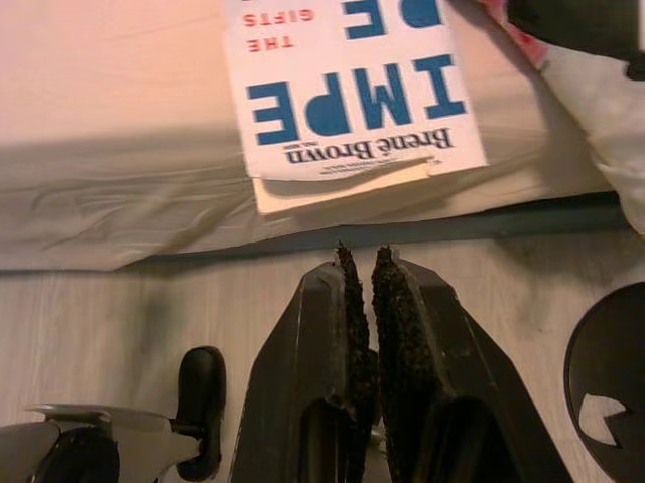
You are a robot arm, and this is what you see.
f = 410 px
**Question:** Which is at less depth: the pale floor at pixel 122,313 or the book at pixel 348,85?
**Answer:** The book, it seems.

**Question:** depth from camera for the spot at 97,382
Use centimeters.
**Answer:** It's roughly 67.2 centimeters from the lens.

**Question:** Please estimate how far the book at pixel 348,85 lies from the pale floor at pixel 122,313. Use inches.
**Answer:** Straight line: 23.9 inches.

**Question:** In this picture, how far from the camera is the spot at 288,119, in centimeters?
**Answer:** Depth: 25.4 centimeters.

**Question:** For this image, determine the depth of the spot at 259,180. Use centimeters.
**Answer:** Approximately 25.4 centimeters.

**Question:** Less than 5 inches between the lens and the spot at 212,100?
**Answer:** nope

